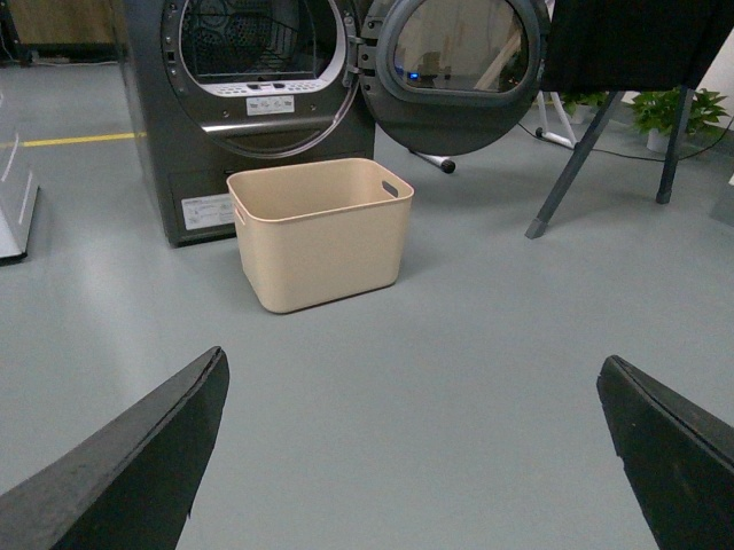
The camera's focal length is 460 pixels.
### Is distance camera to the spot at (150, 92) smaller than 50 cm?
nope

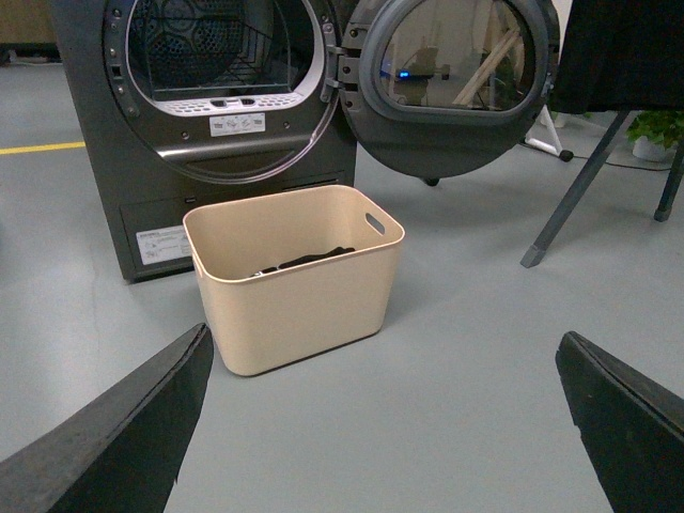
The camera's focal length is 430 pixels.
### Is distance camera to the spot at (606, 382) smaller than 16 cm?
yep

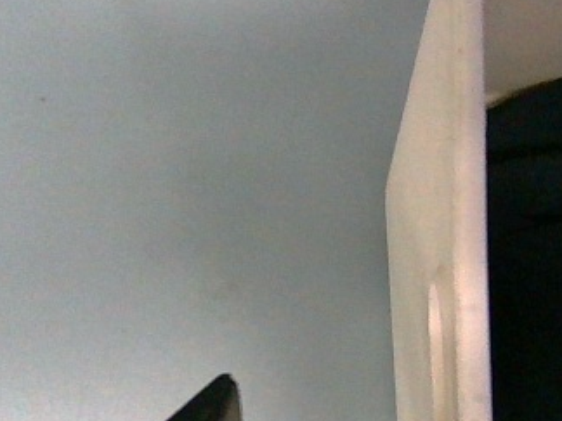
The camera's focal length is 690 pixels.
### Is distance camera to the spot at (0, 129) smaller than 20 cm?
nope

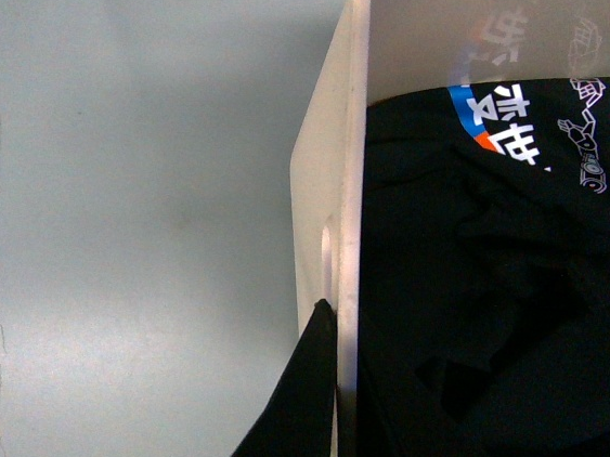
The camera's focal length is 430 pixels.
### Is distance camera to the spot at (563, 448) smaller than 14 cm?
nope

